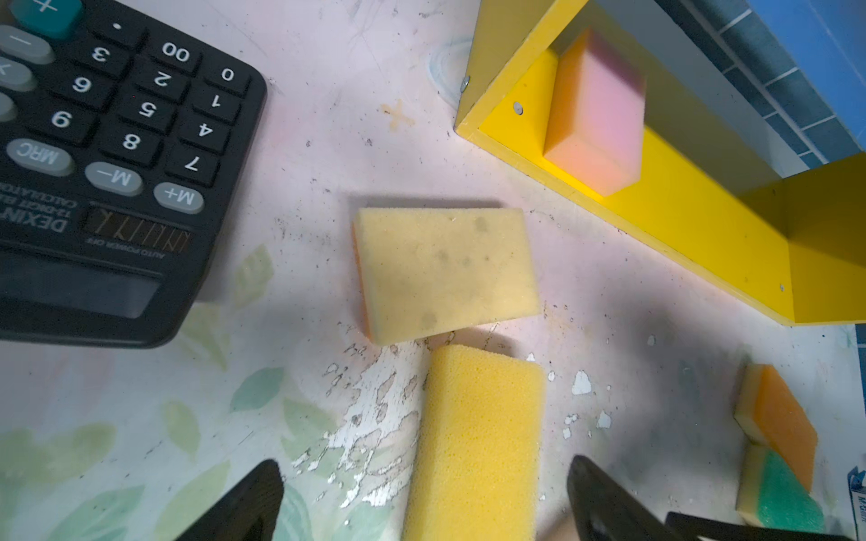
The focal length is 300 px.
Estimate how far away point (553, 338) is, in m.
0.233
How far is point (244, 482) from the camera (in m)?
0.142
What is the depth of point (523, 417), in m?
0.181
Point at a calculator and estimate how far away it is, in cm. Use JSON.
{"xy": [131, 109], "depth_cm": 12.8}
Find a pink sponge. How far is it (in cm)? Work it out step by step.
Position in the image: (593, 143)
Edges: (551, 105), (643, 120)
Span in pixels = sqrt((643 - 551)^2 + (120 - 105)^2) = 93 px
True span: about 7.4 cm
Depth = focal length * true span / span in pixels = 300 * 7.4 / 93 = 23.9 cm
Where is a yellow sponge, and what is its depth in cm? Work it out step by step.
Position in the image: (476, 460)
Edges: (419, 442), (538, 451)
Span in pixels = sqrt((538 - 419)^2 + (451 - 442)^2) = 119 px
True span: about 7.2 cm
Depth = focal length * true span / span in pixels = 300 * 7.2 / 119 = 18.2 cm
